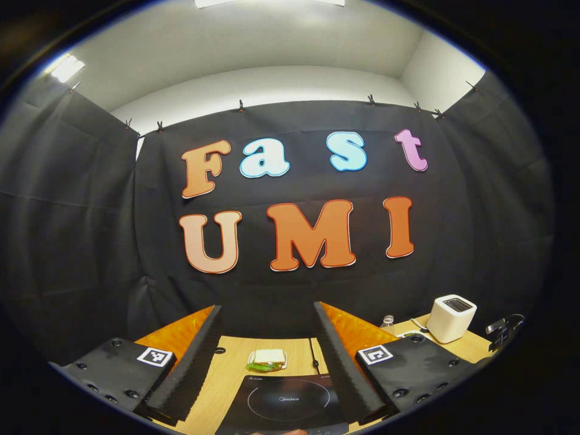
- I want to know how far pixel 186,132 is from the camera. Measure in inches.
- 34.5 in, roughly.
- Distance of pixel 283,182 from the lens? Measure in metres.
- About 0.765 m.
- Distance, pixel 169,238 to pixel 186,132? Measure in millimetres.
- ~688 mm
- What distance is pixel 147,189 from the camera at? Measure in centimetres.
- Roughly 76.4 cm from the viewpoint.
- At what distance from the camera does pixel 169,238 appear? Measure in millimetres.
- 747 mm, roughly.
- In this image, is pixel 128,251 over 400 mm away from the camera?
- Yes.
